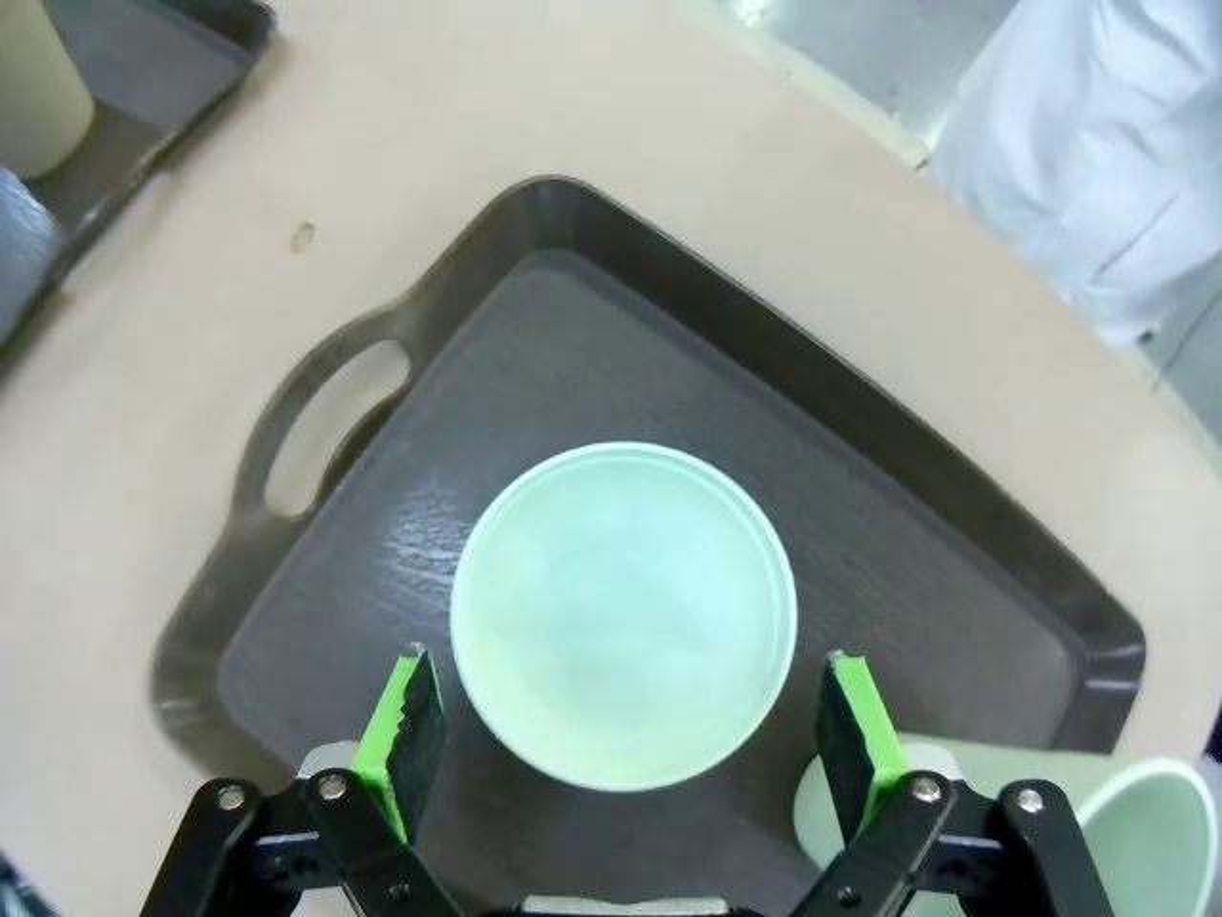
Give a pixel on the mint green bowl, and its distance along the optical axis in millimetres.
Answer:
(x=625, y=612), 232 mm
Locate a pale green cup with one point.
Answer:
(x=1127, y=841)
